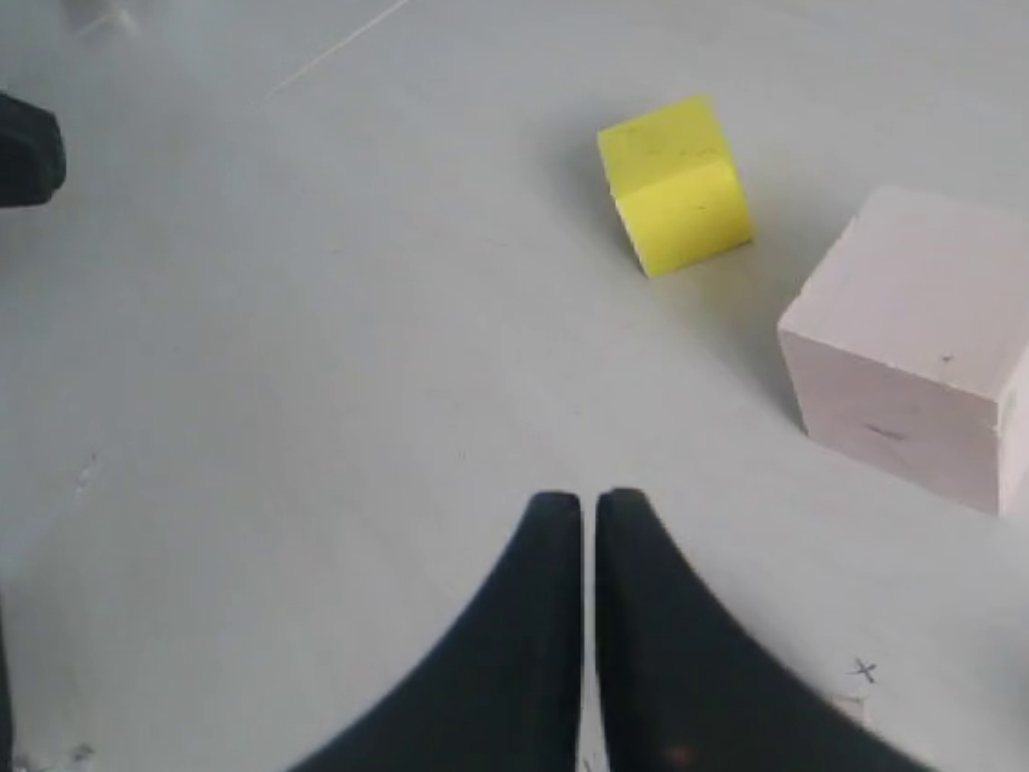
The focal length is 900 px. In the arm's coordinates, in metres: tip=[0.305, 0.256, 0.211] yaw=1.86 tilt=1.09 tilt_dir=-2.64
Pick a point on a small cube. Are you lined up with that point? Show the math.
Small cube: at (934, 331)
Going straight down, the gripper lands: below the picture
Gap right in the picture ≈ 0.067 m
Gap up in the picture ≈ 0.141 m
Picture right, in the arm's axes = (cos(yaw), sin(yaw)) = (cos(1.86), sin(1.86)) = (-0.285, 0.958)
Picture up, in the arm's axes = (-sin(yaw), cos(yaw)) = (-0.958, -0.285)
Move = gap right × picture right + gap up × picture up = 0.067 × (-0.285, 0.958) + 0.141 × (-0.958, -0.285) = (-0.154, 0.024) m
Target = tip + move = (0.305, 0.256) + (-0.154, 0.024) = (0.151, 0.280) m
Length of the move = √((-0.154)² + 0.024²) = 0.156 m
Lined up (within 0.02 m)? 0.156 ≥ 0.02, so no
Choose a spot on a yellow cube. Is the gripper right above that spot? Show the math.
Yellow cube: at (677, 190)
Going straight down, the gripper lands: below the picture
Gap right in the picture ≈ -0.024 m
Gap up in the picture ≈ 0.280 m
Picture right, in the arm's axes = (cos(yaw), sin(yaw)) = (cos(1.86), sin(1.86)) = (-0.285, 0.958)
Picture up, in the arm's axes = (-sin(yaw), cos(yaw)) = (-0.958, -0.285)
Move = gap right × picture right + gap up × picture up = -0.024 × (-0.285, 0.958) + 0.280 × (-0.958, -0.285) = (-0.261, -0.103) m
Target = tip + move = (0.305, 0.256) + (-0.261, -0.103) = (0.044, 0.153) m
Length of the move = √((-0.261)² + (-0.103)²) = 0.281 m
Lined up (within 0.02 m)? 0.281 ≥ 0.02, so no
